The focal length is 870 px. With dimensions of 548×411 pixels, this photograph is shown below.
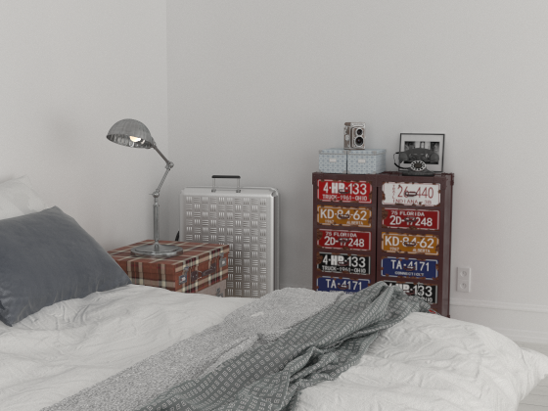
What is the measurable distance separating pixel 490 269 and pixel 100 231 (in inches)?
87.1

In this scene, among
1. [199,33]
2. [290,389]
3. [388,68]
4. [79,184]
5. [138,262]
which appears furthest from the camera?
[199,33]

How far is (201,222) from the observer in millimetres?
5184

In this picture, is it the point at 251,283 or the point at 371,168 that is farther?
the point at 251,283

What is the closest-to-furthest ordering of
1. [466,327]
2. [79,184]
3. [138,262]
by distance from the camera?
[466,327] < [138,262] < [79,184]

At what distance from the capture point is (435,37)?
489 cm

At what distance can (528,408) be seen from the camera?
12.5 feet

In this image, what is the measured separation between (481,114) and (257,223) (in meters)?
1.42

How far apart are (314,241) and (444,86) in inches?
44.8

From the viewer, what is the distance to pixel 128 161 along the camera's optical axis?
5.11m

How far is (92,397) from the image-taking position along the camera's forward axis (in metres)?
2.27

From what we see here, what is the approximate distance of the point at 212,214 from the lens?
16.9 feet

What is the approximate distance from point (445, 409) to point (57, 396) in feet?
3.44

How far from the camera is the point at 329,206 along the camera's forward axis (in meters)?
4.93

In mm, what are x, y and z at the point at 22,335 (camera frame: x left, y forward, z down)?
(839, 2869, 432)

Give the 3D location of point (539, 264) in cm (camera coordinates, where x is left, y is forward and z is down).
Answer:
(-147, 483, 33)

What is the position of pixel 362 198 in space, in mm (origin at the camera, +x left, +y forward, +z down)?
(-493, 4854, -41)

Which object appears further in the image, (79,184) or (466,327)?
(79,184)

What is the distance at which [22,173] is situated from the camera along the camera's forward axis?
4179 mm

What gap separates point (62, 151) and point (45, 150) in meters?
0.14

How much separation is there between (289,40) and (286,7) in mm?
197

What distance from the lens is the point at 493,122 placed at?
4833 millimetres
